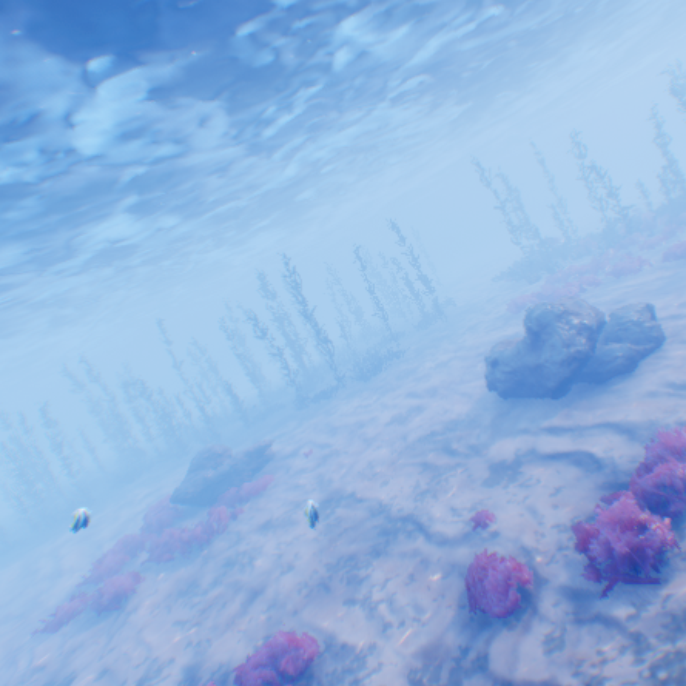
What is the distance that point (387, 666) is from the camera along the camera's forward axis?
7943 mm

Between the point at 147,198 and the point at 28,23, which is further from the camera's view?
the point at 147,198

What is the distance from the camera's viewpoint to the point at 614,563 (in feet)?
22.4

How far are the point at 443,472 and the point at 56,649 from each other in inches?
456

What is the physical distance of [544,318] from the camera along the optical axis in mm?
13573

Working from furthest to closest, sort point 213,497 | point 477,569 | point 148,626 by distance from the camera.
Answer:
point 213,497
point 148,626
point 477,569

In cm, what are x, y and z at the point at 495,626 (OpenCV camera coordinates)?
(226, 407, 741)

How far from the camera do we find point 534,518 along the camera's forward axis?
9.15 m

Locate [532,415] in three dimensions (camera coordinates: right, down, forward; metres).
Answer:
(5.13, 1.90, 12.99)

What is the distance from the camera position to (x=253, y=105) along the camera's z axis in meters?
17.9

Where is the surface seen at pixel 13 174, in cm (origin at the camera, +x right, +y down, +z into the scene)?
(-982, -516, 1559)

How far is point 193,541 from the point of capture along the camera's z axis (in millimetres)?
17530

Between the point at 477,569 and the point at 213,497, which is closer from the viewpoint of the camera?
the point at 477,569

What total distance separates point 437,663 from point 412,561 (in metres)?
2.57

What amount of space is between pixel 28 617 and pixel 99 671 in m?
8.25

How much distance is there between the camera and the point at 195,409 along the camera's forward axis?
186 feet

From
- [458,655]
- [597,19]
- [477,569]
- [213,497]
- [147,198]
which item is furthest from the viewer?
[597,19]

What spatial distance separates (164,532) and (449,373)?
11894mm

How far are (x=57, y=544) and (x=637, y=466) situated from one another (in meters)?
28.0

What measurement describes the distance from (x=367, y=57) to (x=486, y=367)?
1255 centimetres

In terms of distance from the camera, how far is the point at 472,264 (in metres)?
59.4

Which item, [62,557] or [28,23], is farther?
[62,557]

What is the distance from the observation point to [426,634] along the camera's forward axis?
26.5ft
